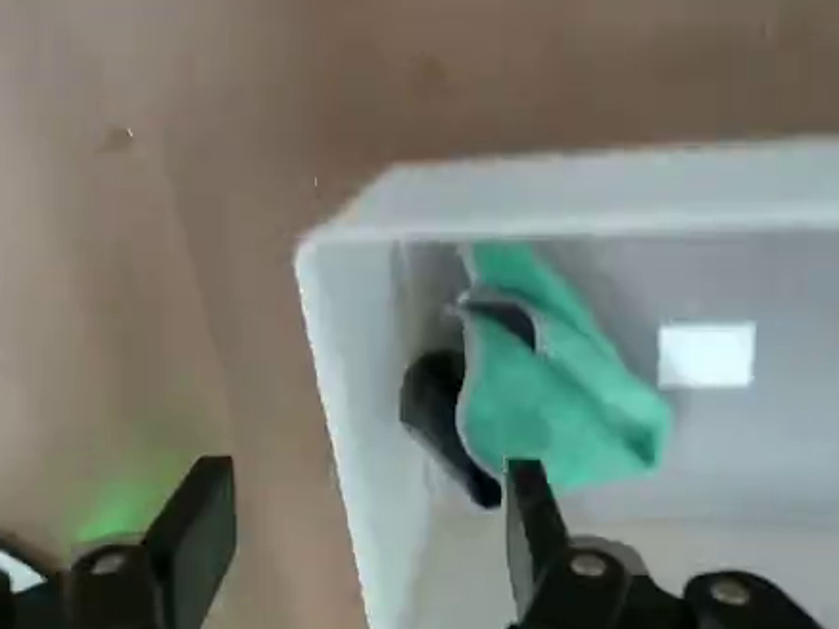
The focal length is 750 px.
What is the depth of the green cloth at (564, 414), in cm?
36.8
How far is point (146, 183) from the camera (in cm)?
39.0
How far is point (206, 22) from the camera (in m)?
0.35
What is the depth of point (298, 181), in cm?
37.5
